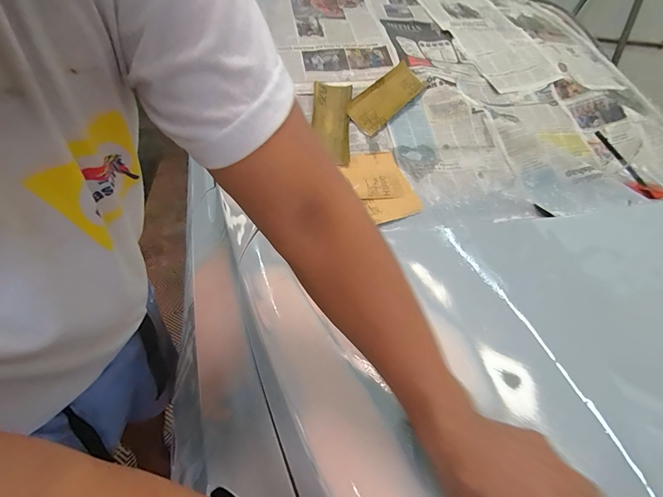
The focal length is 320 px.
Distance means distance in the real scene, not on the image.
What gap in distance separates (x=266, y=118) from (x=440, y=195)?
524mm

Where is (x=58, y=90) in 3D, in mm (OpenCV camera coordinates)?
(-151, -87, 179)

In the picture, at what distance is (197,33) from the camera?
0.185 meters

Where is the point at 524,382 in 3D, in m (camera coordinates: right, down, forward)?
(0.231, 0.161, 0.389)

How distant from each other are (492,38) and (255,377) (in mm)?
1124

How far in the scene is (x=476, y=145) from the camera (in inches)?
29.16

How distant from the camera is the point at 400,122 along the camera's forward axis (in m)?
0.748

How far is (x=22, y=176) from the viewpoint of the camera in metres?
0.188

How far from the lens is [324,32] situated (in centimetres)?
83.6

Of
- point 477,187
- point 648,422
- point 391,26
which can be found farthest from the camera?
point 391,26

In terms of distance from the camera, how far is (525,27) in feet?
3.456

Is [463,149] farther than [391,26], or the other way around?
[391,26]

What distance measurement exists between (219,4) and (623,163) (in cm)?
91.6

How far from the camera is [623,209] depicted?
26.31 inches

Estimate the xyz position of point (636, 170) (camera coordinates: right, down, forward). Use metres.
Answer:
(0.704, -0.180, 0.750)

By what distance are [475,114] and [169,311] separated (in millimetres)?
905

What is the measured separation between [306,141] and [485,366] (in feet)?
1.144

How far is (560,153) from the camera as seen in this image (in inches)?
28.51

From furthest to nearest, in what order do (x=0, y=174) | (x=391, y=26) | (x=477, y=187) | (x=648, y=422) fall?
(x=391, y=26) > (x=477, y=187) > (x=648, y=422) > (x=0, y=174)

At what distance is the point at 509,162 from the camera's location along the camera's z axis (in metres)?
0.728

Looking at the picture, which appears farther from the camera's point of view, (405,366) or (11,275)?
(405,366)

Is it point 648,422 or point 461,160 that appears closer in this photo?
point 648,422

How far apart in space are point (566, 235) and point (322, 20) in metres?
0.781
